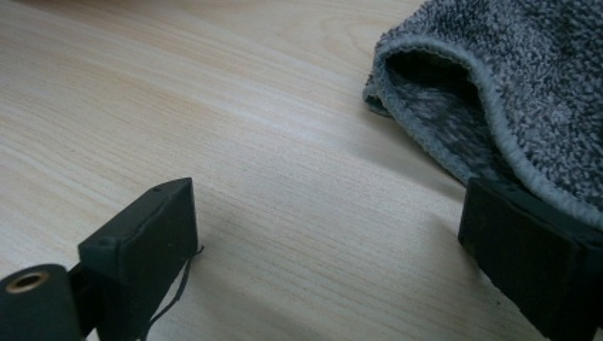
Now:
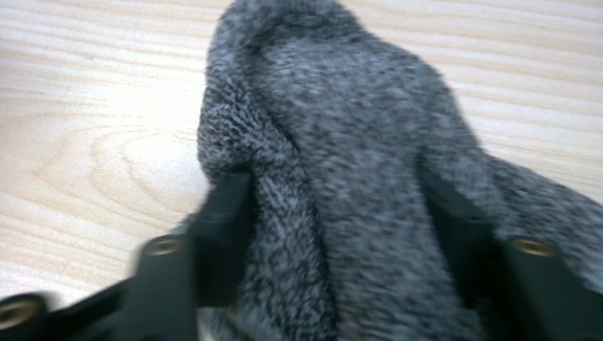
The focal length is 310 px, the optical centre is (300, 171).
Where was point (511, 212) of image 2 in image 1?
out of view
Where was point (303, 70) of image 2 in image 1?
out of view
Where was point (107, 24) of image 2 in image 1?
out of view
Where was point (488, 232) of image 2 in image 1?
out of view
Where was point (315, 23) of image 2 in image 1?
out of view
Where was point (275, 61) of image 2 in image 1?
out of view
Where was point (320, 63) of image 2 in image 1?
out of view
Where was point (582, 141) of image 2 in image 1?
out of view
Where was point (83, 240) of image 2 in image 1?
[320, 80]
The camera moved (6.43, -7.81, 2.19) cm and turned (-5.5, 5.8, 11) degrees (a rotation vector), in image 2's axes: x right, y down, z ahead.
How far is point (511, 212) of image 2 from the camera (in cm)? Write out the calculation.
Match in image 1: out of view, so can't triangulate
Estimated depth ≈ 9.0 cm
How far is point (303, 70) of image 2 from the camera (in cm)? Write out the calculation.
Match in image 1: out of view, so can't triangulate
Estimated depth ≈ 9.0 cm
